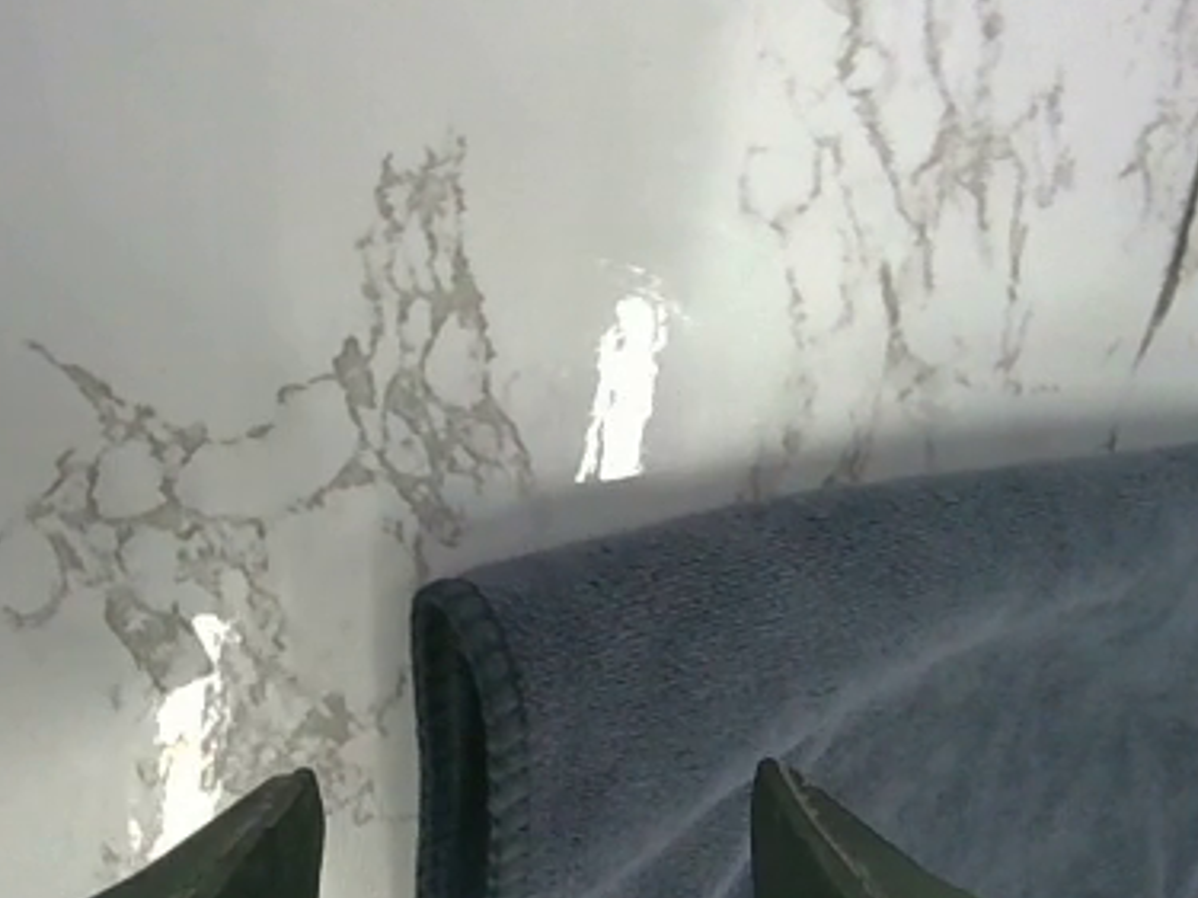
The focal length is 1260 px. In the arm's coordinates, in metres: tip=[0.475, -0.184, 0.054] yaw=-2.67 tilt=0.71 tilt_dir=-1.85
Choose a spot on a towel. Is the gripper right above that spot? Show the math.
Towel: pixel (1122, 695)
Spot straight below the gripper: (452, 729)
Offset right in the picture ≈ 0.161 m
Offset up in the picture ≈ -0.037 m (measured parallel to the ground, though from here the point appears above the landing spot)
Picture right, in the arm's axes = (cos(yaw), sin(yaw)) = (cos(-2.67), sin(-2.67)) = (-0.891, -0.454)
Picture up, in the arm's axes = (-sin(yaw), cos(yaw)) = (0.454, -0.891)
Move = offset right · picture right + offset up · picture up = 0.161 · (-0.891, -0.454) + (-0.037) · (0.454, -0.891) = (-0.160, -0.040) m
New position = tip + move = (0.475, -0.184) + (-0.160, -0.040) = (0.315, -0.224) m
Length of the move = √((-0.160)² + (-0.040)²) = 0.165 m
Lined up (within 0.02 m)? 0.165 ≥ 0.02, so no
